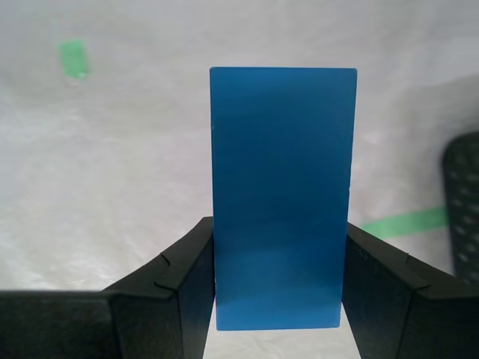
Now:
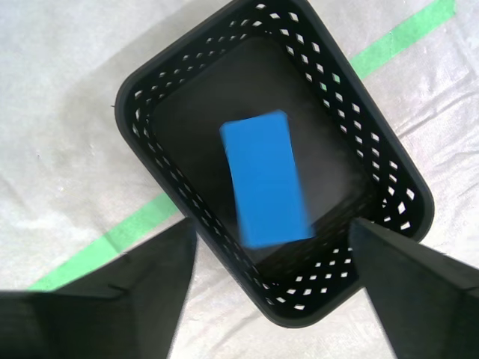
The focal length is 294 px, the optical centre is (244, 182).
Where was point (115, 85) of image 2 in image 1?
[435, 106]
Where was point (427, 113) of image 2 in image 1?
out of view
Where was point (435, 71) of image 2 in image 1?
out of view
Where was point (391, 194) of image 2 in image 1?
out of view
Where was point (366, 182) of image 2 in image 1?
out of view
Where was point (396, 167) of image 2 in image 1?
out of view
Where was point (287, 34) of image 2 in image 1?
out of view
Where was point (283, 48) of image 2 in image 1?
out of view
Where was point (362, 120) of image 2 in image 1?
out of view
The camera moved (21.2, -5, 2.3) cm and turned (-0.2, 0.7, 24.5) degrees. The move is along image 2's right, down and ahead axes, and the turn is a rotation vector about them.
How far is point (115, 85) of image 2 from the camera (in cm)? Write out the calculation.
Match in image 1: (435, 106)
Lens distortion: small
Without the rotation = (435, 106) rotated by (0.2, -0.7, -24.5) degrees = (382, 34)
Shift in x = 382 - 115 = 267 px
Pixels from centre = 382 - 244 = 138 px
Depth = (focal length · move right - pixels from centre · move ahead) / shift = (294 · 21.2 - 138 · 2.3) / 267 = (6232.8 - 317.4) / 267 = 5915.4 / 267 = 22.2 cm
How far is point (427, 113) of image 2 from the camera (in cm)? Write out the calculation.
Match in image 1: out of view, so can't triangulate
Estimated depth ≈ 24.8 cm
